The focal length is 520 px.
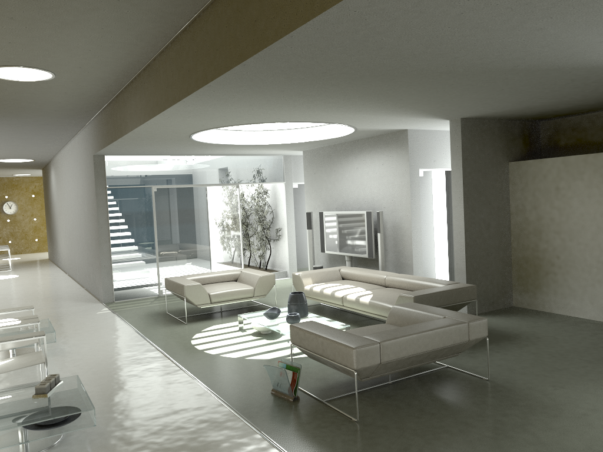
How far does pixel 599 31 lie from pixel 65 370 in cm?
574

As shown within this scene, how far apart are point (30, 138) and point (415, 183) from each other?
8.16 metres

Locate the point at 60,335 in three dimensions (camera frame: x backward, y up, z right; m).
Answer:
(-7.24, -1.52, -3.34)

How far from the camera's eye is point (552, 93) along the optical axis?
18.3 ft

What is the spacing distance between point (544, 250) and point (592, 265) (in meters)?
0.68

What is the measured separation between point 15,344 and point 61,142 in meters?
7.71

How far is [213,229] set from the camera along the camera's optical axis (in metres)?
10.5

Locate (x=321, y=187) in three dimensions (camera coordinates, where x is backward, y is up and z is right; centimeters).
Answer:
(-1015, 75, 38)

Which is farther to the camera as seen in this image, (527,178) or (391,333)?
(527,178)

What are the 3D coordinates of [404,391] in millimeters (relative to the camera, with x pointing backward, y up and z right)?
(-4546, -1438, 900)

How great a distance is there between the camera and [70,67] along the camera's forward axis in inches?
229

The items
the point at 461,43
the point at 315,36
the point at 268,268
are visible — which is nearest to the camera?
the point at 315,36

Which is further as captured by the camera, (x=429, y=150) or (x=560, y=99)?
(x=429, y=150)

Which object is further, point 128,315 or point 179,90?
point 128,315

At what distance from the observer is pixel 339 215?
9.27 metres

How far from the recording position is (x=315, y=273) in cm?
812

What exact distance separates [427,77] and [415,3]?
1.84m

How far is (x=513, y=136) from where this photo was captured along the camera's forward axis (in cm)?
758

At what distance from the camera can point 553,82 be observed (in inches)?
195

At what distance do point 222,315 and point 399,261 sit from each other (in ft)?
9.51

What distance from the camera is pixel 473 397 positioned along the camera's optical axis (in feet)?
14.2

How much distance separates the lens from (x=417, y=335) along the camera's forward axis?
167 inches

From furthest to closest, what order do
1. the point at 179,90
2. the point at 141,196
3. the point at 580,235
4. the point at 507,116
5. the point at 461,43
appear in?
the point at 141,196
the point at 507,116
the point at 580,235
the point at 179,90
the point at 461,43
